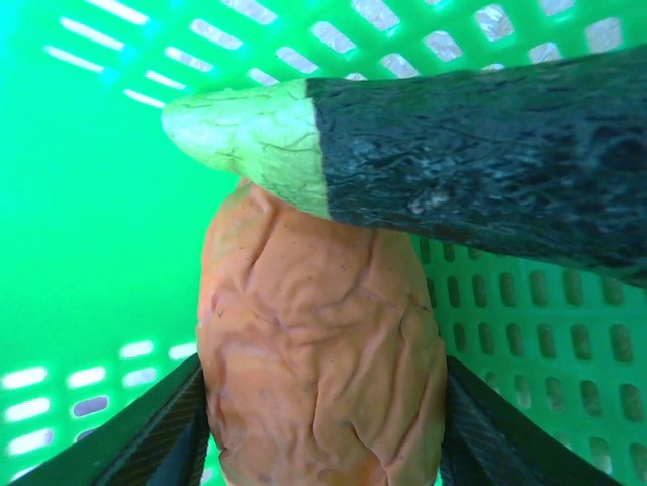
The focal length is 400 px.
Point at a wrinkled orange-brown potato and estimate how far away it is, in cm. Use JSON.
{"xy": [321, 348], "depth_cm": 7.4}
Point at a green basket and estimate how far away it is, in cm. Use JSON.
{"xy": [544, 354], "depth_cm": 8.8}
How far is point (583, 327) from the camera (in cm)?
8.3
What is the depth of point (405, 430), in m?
0.08
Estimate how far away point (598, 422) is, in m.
0.08
